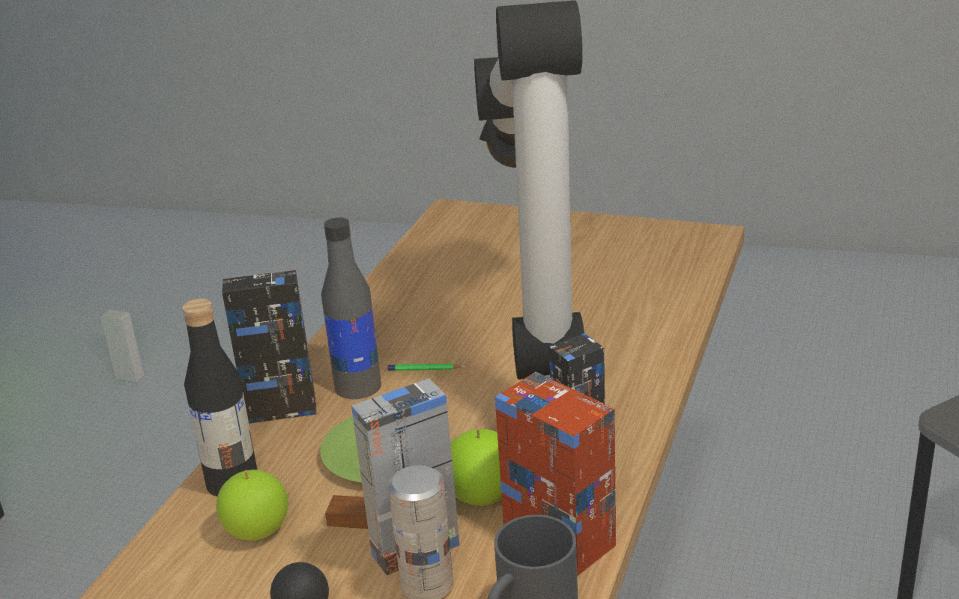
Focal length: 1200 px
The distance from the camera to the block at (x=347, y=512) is 1.29 m.
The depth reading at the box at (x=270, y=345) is 1.43 m.
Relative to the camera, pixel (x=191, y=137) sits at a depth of 4.12 m.
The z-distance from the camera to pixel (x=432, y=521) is 1.14 m.
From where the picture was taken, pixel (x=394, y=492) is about 1.13 m away.
